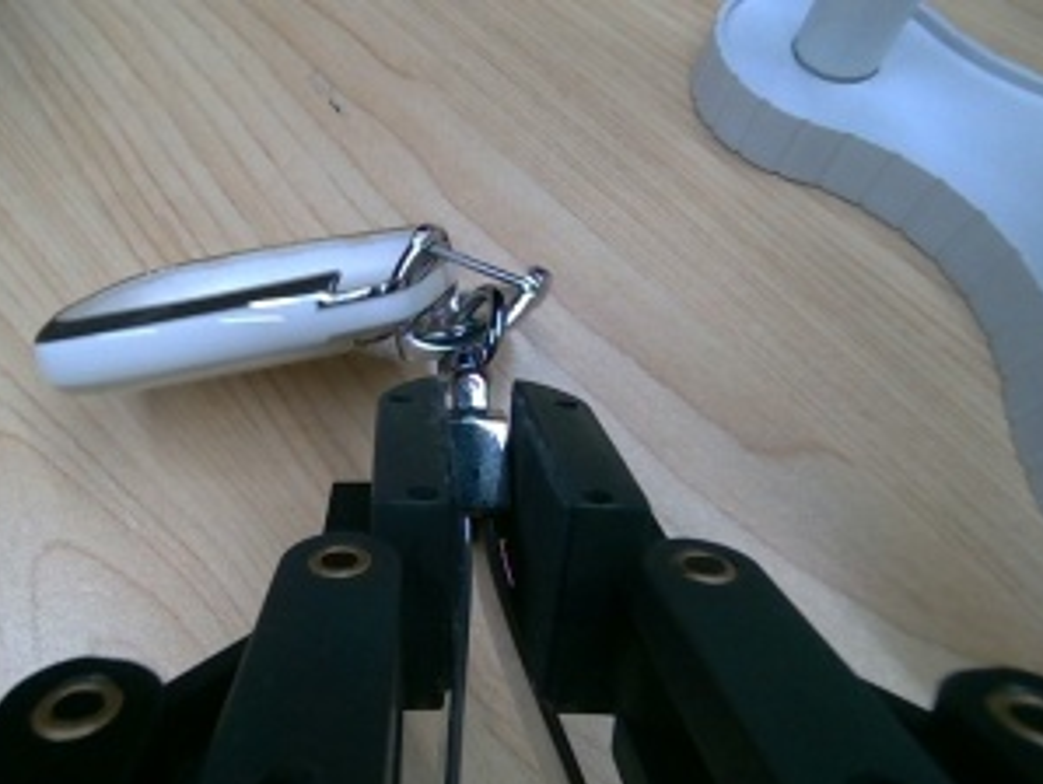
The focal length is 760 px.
* **the white key fob at [264, 306] grip opening:** 2.0 centimeters.
* **the white key fob at [264, 306] max extent:** 7.3 centimeters.
* **range to the white key fob at [264, 306]:** 13.1 centimeters.
